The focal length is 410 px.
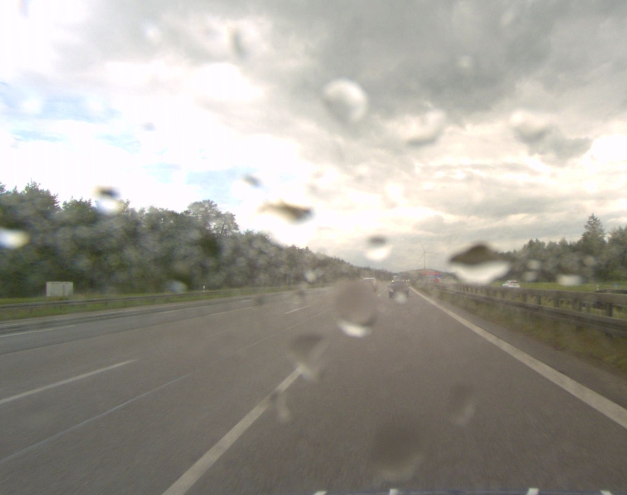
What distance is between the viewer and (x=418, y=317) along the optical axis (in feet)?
52.4

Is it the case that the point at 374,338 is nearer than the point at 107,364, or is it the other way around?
the point at 107,364

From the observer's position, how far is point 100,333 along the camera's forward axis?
16218 millimetres

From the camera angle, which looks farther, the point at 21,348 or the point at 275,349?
the point at 21,348

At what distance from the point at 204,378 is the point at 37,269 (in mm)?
42289

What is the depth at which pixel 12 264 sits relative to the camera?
126 feet

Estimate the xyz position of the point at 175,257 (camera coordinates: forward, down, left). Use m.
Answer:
(68.60, 1.85, 19.99)

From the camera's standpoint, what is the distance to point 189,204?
85488mm

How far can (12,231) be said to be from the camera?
1549 inches

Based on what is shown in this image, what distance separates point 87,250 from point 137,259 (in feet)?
40.7

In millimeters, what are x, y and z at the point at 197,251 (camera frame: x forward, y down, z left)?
(71844, 1029, 17580)

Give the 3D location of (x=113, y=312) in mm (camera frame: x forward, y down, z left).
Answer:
(28635, 4212, 11975)

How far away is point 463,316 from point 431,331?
15.7 feet

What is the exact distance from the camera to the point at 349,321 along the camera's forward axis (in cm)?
1608

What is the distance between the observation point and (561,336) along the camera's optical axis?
814 centimetres

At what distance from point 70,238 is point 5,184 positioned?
1620 centimetres

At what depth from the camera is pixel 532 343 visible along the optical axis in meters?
8.81

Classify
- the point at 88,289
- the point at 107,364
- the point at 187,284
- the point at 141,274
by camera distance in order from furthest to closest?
the point at 187,284, the point at 141,274, the point at 88,289, the point at 107,364

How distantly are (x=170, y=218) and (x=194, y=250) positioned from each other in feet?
22.9

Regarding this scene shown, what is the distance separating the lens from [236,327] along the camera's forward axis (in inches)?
630

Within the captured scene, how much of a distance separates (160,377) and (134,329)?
983cm

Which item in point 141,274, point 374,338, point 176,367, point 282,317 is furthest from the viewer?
point 141,274

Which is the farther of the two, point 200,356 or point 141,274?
point 141,274
